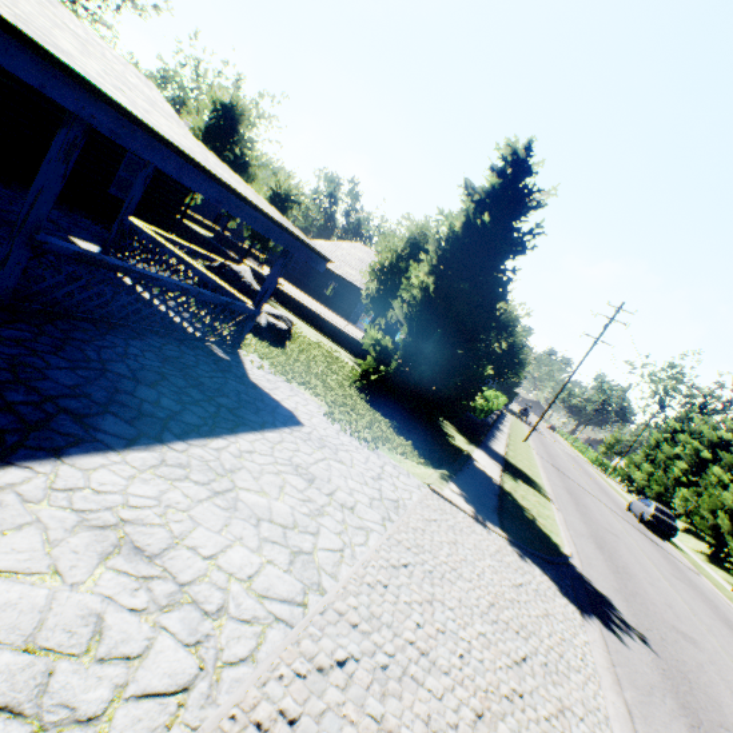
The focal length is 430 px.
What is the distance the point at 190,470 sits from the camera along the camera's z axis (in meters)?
4.69

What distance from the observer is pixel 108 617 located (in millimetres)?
2732

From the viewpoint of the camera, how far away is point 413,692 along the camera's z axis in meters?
3.55

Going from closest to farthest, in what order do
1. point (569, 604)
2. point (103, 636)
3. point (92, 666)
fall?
point (92, 666) < point (103, 636) < point (569, 604)

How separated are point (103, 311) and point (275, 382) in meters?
3.68

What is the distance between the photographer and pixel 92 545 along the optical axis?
3147 mm

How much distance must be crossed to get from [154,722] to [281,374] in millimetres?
8153

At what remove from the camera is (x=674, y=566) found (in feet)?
62.4

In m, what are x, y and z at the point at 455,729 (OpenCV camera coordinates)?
(0.73, 2.95, 3.42)

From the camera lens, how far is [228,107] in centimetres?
2517

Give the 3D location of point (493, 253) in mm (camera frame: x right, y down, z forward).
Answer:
(4261, -3815, 14417)

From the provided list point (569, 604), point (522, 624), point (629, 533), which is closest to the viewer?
point (522, 624)

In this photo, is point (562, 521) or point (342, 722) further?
point (562, 521)

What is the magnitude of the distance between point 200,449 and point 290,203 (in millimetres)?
21816

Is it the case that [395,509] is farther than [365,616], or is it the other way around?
[395,509]

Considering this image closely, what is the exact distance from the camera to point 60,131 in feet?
16.8

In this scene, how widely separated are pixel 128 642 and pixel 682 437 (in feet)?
178

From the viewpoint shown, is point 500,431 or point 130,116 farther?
point 500,431

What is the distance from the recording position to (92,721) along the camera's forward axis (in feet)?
7.20

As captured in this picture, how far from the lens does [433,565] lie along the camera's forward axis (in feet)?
19.2

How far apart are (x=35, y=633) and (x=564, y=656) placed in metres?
6.00

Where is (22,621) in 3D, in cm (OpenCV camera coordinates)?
(-198, 146, 243)

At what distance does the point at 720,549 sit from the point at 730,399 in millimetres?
40401
